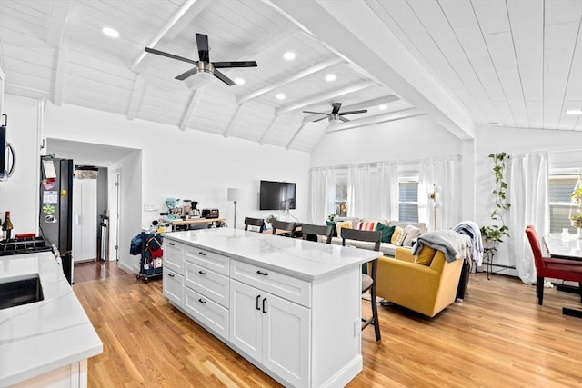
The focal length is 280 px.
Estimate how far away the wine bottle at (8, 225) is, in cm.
265.2
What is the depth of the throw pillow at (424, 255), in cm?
316.0
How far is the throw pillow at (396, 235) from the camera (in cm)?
549.2
